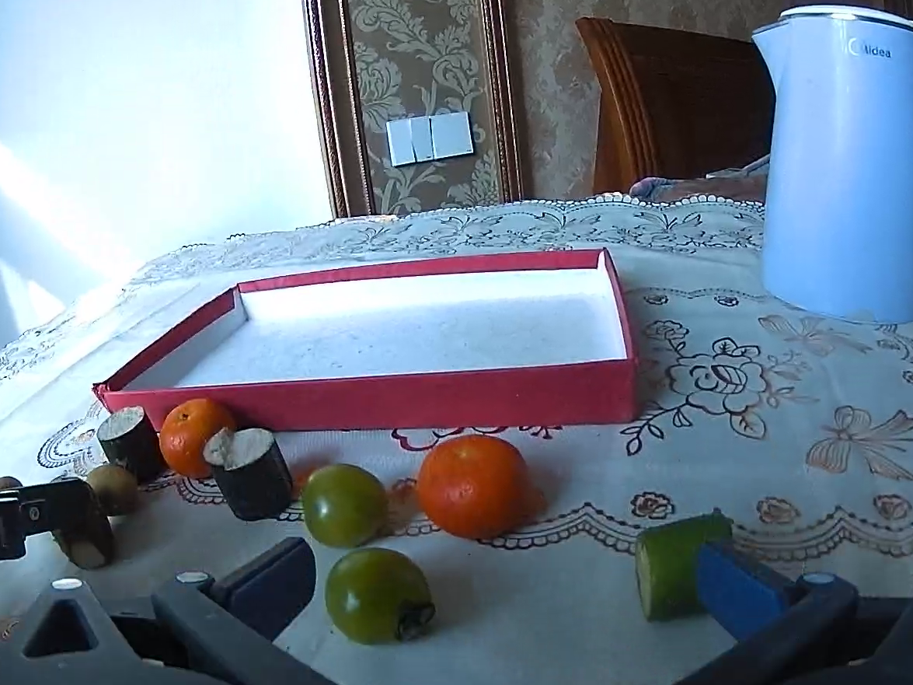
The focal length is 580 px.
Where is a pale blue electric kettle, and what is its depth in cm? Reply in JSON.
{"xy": [856, 222], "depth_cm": 33.9}
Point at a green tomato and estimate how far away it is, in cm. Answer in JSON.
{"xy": [343, 500], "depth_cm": 21.0}
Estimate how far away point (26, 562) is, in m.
0.213
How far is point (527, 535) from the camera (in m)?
0.218
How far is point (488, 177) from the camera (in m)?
1.141
